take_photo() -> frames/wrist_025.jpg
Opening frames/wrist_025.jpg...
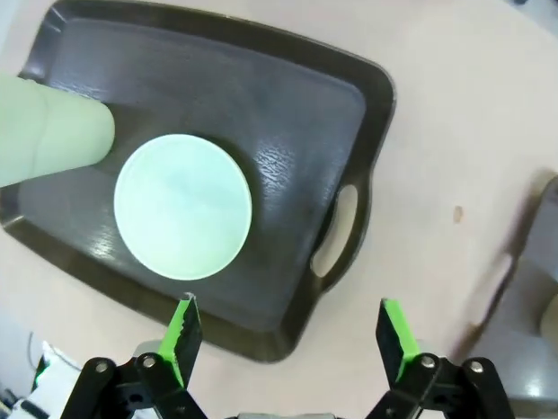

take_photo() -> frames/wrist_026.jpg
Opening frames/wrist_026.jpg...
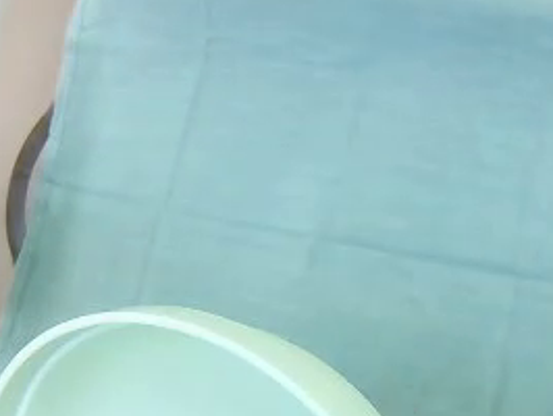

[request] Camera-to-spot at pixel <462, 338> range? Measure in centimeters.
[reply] 37.4 cm
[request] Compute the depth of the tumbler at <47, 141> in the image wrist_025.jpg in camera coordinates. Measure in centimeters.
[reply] 18.5 cm
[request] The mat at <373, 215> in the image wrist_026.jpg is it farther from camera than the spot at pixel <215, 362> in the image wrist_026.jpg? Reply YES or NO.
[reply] YES
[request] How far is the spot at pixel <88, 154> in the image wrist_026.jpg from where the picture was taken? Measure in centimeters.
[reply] 49.1 cm
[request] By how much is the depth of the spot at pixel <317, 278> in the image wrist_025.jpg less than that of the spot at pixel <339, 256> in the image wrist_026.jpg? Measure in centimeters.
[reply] 13.0 cm
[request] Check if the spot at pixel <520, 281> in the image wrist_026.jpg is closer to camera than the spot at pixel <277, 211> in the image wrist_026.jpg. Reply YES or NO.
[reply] YES
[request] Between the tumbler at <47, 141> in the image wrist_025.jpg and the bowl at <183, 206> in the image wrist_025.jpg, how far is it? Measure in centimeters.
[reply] 11.7 cm
